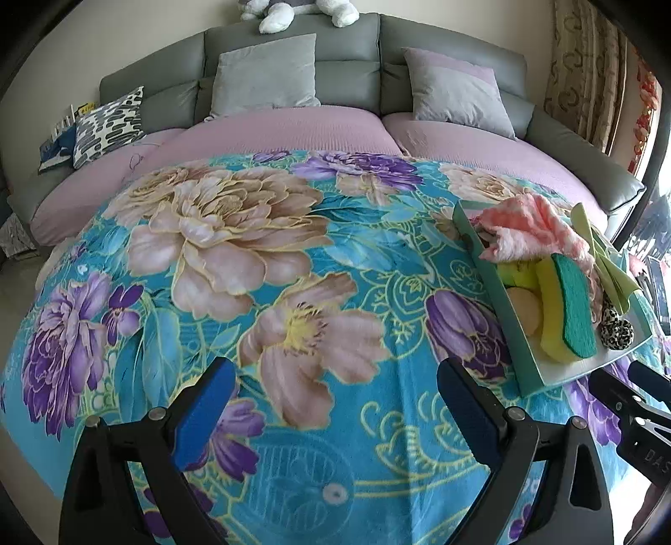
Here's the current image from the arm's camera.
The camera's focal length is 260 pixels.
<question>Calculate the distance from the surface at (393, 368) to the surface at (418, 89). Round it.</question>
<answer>92cm</answer>
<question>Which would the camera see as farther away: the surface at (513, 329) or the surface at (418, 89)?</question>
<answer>The surface at (418, 89)</answer>
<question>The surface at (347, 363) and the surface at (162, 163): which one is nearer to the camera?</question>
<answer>The surface at (347, 363)</answer>
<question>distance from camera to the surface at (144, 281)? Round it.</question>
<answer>22cm</answer>
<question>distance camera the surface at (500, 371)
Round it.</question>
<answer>17cm</answer>
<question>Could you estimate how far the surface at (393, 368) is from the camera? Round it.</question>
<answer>18cm</answer>
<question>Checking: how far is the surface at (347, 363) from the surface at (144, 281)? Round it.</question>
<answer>23cm</answer>
